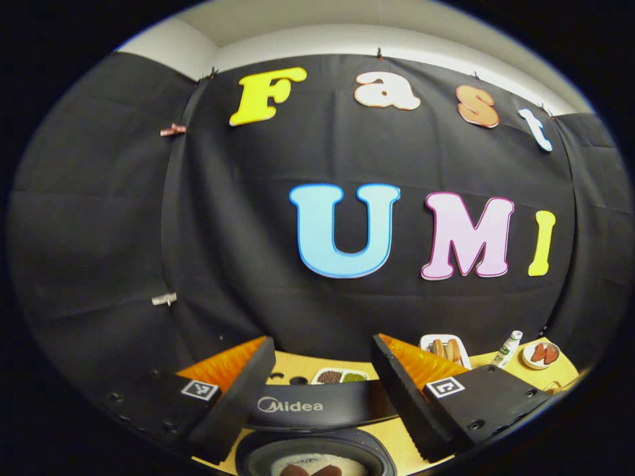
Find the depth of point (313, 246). It's roughly 0.632 m from the lens.
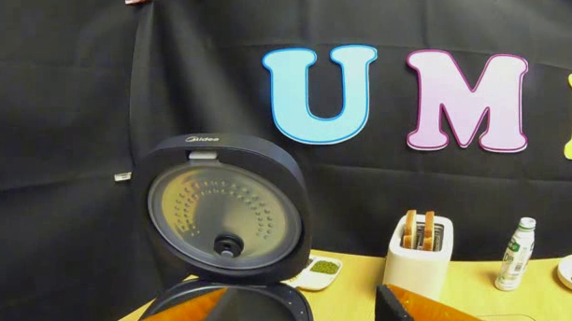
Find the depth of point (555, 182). It's roughly 0.591 m from the lens.
